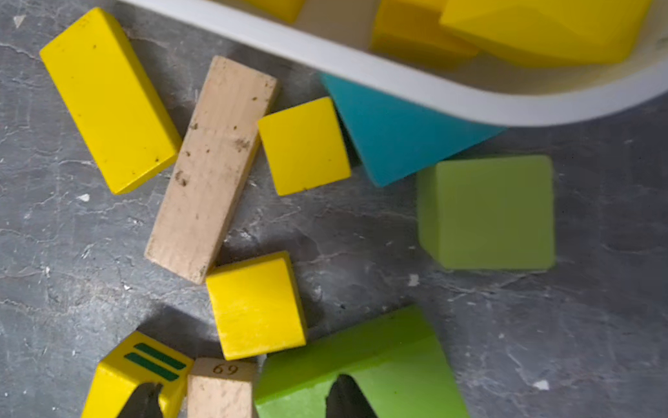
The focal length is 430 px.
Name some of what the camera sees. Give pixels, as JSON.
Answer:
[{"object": "small yellow block", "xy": [130, 386]}]

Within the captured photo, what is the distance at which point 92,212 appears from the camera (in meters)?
0.165

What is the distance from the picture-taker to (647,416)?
179 millimetres

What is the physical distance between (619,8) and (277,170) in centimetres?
9.0

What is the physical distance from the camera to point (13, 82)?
0.517 feet

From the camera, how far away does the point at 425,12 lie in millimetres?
127

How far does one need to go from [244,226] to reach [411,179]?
0.064 meters

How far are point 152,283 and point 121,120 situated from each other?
0.063 meters

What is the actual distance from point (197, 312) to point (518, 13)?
5.53 inches

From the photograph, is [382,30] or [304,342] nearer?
[382,30]

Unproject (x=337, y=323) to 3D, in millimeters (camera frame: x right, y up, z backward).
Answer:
(-1, -40, -172)

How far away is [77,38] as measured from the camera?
0.142 m

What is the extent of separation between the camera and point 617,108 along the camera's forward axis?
0.099 metres

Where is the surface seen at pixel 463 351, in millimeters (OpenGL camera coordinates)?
(44, -47, -175)

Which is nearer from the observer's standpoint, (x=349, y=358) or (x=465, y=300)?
(x=349, y=358)

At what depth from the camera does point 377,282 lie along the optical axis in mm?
171

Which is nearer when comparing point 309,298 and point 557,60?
point 557,60

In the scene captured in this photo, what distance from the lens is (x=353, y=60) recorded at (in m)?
0.095
